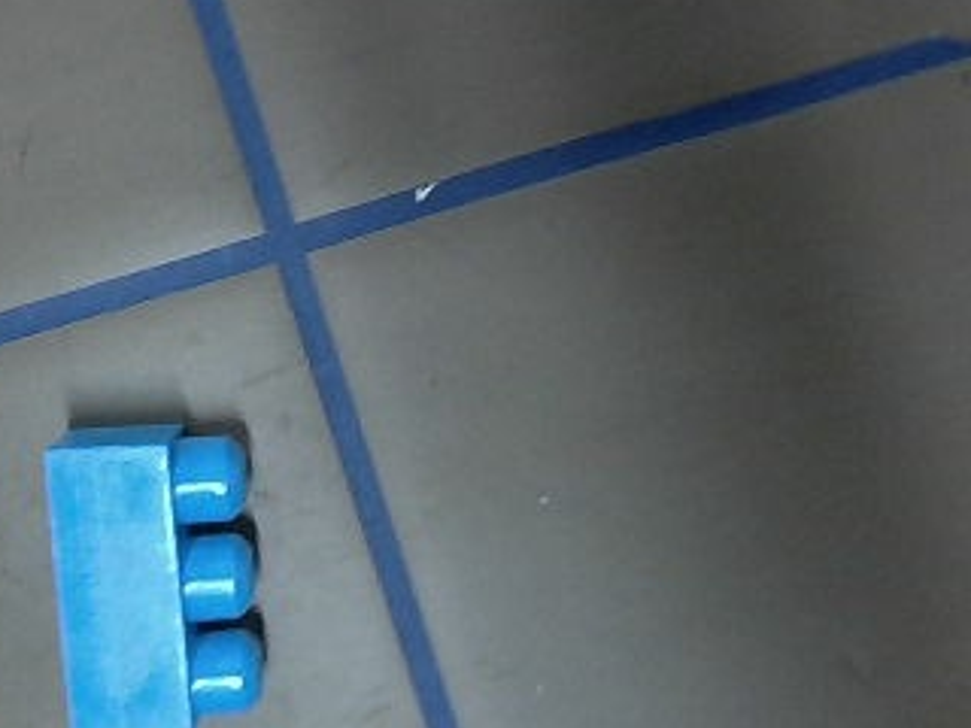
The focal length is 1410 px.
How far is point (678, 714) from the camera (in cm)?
47.4
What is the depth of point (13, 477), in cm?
45.7
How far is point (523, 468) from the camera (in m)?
0.462
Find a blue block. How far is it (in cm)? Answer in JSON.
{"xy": [147, 586], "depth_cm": 43.0}
